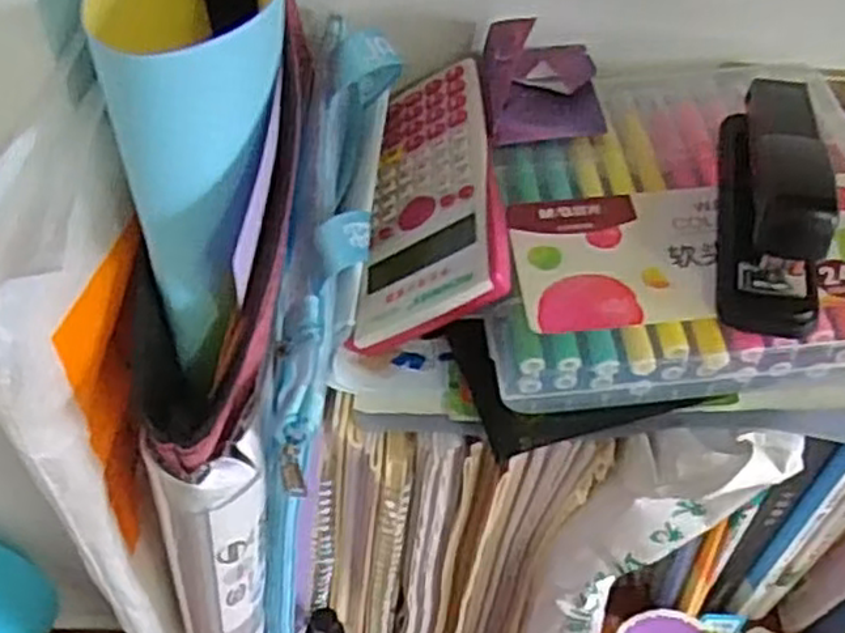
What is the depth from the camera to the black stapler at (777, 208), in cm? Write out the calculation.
Edge pixels: (779, 80), (776, 336)
True size parallel to the image plane ≈ 10.8 cm
Size in the image = √((779 - 776)² + (336 - 80)²) = 256 px
Focal length ≈ 880 px
Depth = focal length × true size / size in the image = 880 × 10.8 / 256 = 37.1 cm
